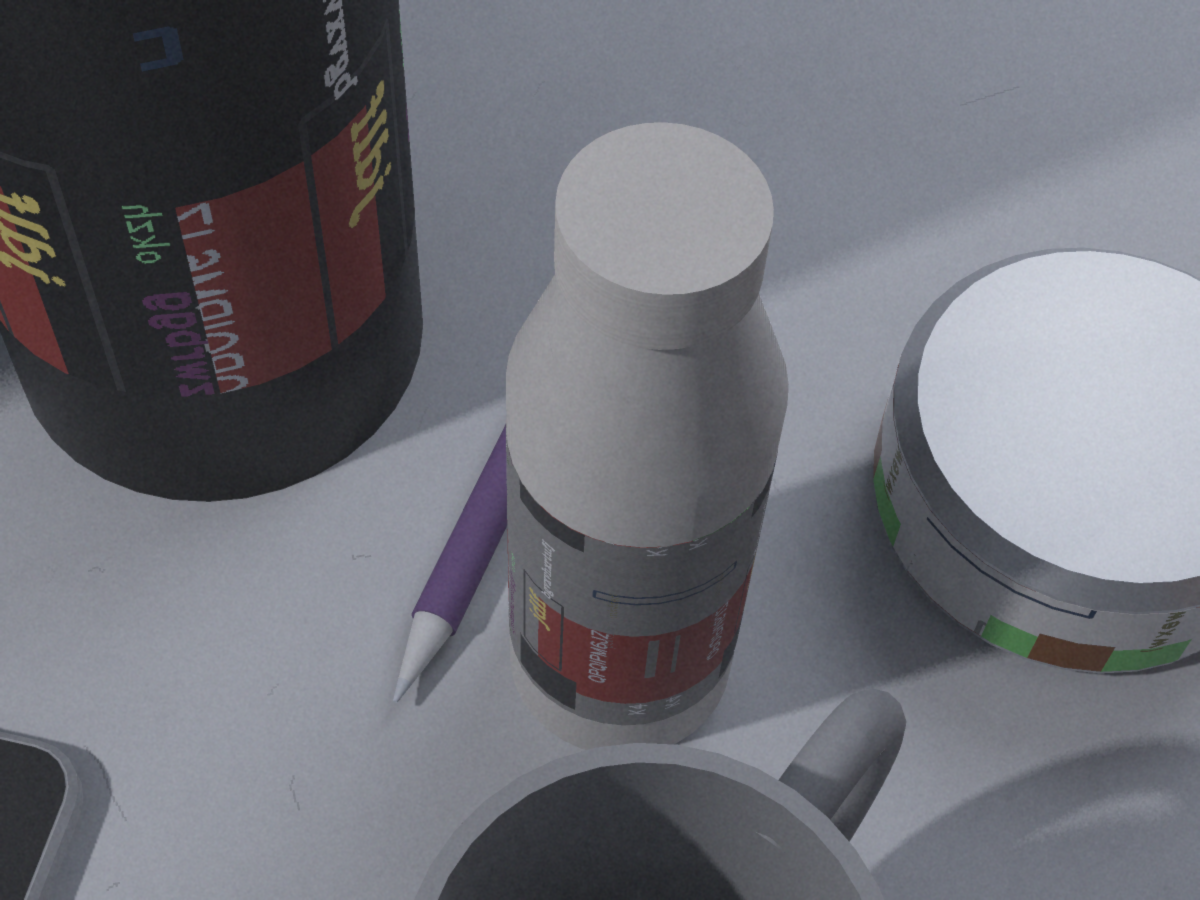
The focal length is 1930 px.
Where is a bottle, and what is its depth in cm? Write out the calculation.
Location: (641, 438)
Endpoints: (506, 436), (780, 436)
Size in the image = 780 − 506 = 274 px
True size ≈ 4.3 cm
Depth = focal length × true size ÷ size in the image = 1930 × 4.3 ÷ 274 = 30.3 cm
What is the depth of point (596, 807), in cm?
28.9
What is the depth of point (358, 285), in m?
0.366
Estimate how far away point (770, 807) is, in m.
0.276
